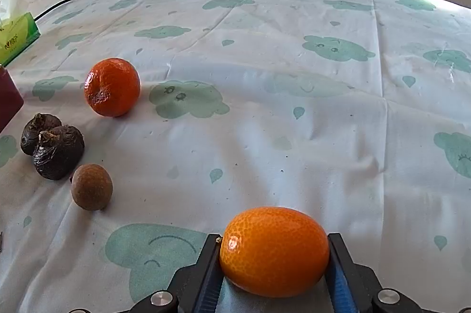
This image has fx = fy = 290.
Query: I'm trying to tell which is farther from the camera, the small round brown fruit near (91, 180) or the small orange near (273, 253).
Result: The small round brown fruit
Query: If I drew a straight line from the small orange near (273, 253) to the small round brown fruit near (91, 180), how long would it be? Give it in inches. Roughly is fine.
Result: 4 in
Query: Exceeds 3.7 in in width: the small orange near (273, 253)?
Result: No
